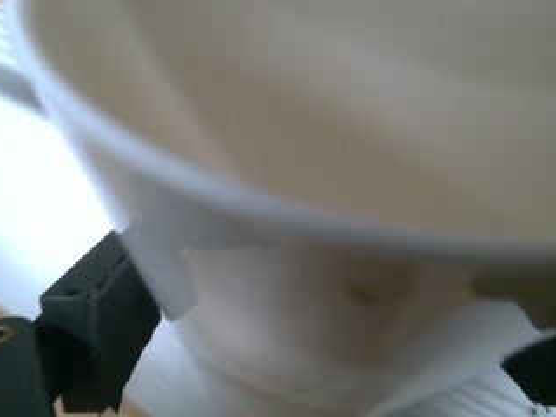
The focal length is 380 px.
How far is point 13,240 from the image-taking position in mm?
137

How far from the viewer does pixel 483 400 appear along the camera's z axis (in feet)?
0.271

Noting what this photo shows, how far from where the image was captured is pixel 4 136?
0.557 feet

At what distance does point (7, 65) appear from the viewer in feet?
0.671

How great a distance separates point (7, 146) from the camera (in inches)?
6.53

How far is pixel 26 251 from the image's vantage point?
0.134 metres

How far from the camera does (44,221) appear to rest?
5.48 inches

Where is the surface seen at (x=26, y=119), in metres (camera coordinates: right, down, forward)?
(-0.120, -0.043, 0.177)

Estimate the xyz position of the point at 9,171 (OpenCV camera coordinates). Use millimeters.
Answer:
(-114, -16, 158)

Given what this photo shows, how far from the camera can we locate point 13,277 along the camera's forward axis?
0.128 meters

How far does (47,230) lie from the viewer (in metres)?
0.136

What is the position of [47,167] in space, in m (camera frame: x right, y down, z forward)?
(-0.098, -0.017, 0.159)
